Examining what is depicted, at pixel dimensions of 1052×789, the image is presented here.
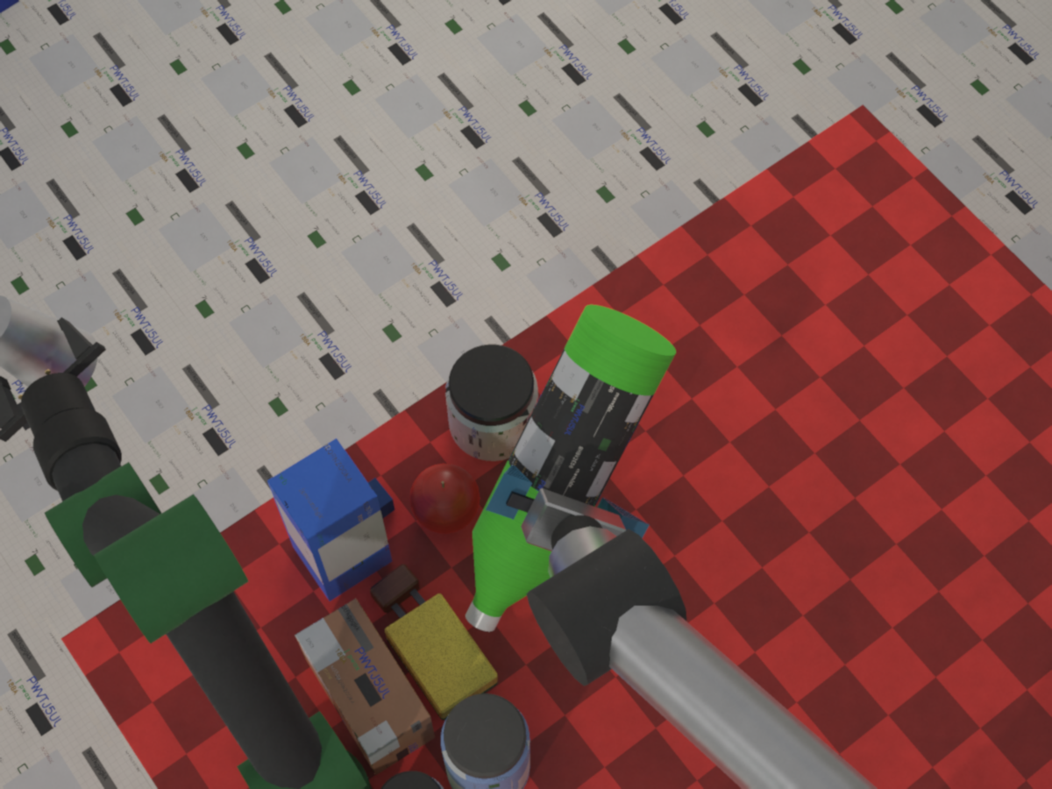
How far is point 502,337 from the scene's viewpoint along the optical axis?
233.5 cm

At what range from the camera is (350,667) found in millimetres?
1402

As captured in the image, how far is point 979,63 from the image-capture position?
100.08 inches

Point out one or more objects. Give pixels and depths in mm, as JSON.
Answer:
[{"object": "sponge", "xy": [441, 655], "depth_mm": 1460}, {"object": "box", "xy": [366, 685], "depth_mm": 1395}]

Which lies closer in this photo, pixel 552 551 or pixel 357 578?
pixel 552 551

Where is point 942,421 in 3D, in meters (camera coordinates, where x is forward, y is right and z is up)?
(1.591, 0.415, -0.027)

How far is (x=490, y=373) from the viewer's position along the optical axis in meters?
1.509

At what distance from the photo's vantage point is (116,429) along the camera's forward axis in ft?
7.457

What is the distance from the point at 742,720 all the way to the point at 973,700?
427 millimetres

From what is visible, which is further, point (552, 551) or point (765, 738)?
point (552, 551)

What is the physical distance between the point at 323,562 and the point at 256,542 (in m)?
0.140

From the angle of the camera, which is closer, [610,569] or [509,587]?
[610,569]

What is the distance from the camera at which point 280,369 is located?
2.313 metres

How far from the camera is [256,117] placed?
250.0cm

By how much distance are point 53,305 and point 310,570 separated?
103.2 centimetres

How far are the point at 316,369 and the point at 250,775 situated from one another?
1.079m

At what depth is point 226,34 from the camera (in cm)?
256.8

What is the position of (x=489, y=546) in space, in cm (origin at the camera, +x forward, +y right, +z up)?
(141.4, -3.2, -13.5)
